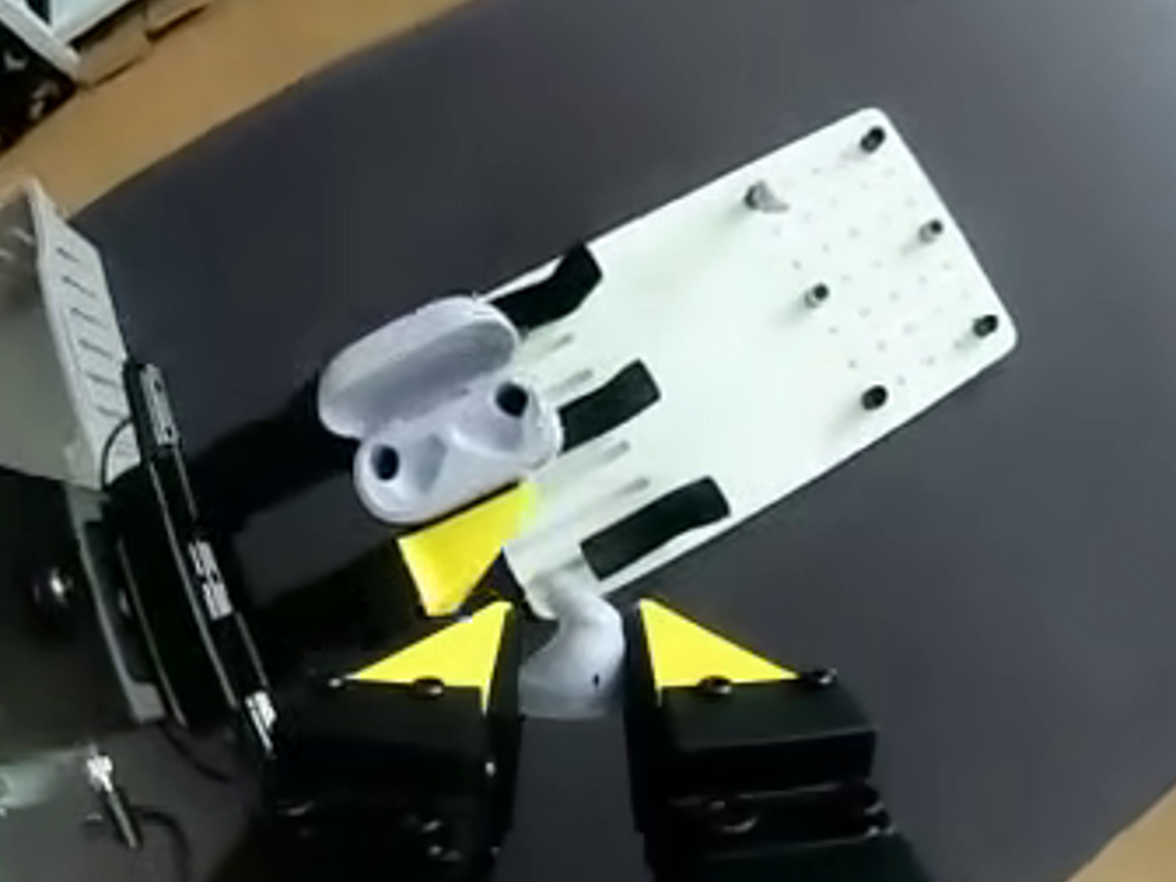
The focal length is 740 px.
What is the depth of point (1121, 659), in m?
0.337
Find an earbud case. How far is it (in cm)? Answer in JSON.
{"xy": [425, 425], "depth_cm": 16.7}
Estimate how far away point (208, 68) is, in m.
1.254
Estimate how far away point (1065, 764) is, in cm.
32.6
